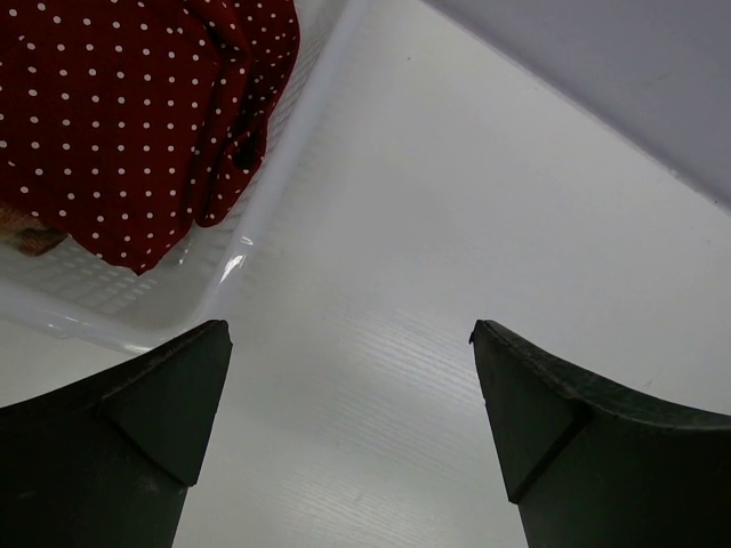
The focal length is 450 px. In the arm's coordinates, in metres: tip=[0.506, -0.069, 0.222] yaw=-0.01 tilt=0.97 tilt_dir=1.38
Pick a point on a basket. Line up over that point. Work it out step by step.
Basket: pixel (66, 293)
Spot straight below the gripper: (295, 316)
Offset right in the picture ≈ -0.126 m
Offset up in the picture ≈ 0.015 m
Picture right, in the arm's axes = (cos(yaw), sin(yaw)) = (cos(-0.01), sin(-0.01)) = (1.000, -0.010)
Picture up, in the arm's axes = (-sin(yaw), cos(yaw)) = (0.010, 1.000)
Move = offset right · picture right + offset up · picture up = -0.126 · (1.000, -0.010) + 0.015 · (0.010, 1.000) = (-0.126, 0.016) m
Target = tip + move = (0.506, -0.069) + (-0.126, 0.016) = (0.380, -0.053) m
Distance to move = √((-0.126)² + 0.016²) = 0.127 m
Lined up to begin with (within 0.02 m)? 0.127 ≥ 0.02, so no
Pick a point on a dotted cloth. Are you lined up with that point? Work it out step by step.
Dotted cloth: pixel (138, 103)
Spot straight below the gripper: (295, 316)
Offset right in the picture ≈ -0.092 m
Offset up in the picture ≈ 0.114 m
Picture right, in the arm's axes = (cos(yaw), sin(yaw)) = (cos(-0.01), sin(-0.01)) = (1.000, -0.010)
Picture up, in the arm's axes = (-sin(yaw), cos(yaw)) = (0.010, 1.000)
Move = offset right · picture right + offset up · picture up = -0.092 · (1.000, -0.010) + 0.114 · (0.010, 1.000) = (-0.091, 0.115) m
Target = tip + move = (0.506, -0.069) + (-0.091, 0.115) = (0.415, 0.046) m
Distance to move = √((-0.091)² + 0.115²) = 0.147 m
Lined up (within 0.02 m)? 0.147 ≥ 0.02, so no
